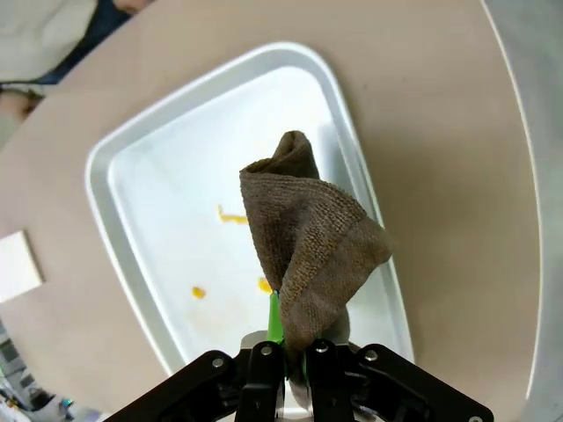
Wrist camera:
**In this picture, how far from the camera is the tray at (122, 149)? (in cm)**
around 32.7 cm

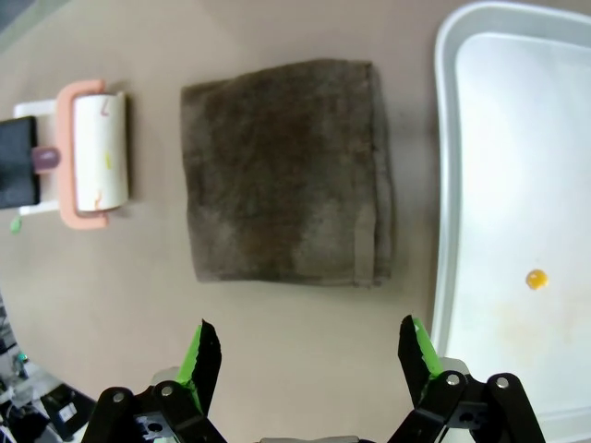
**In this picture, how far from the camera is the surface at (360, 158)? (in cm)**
around 22.1 cm

